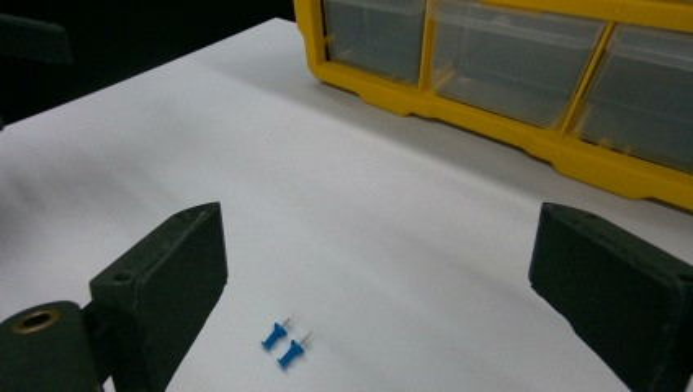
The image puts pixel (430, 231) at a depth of 23.7 cm.
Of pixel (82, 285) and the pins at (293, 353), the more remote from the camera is pixel (82, 285).
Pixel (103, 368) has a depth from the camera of 6.1 cm.
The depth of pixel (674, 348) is 6.2 cm.
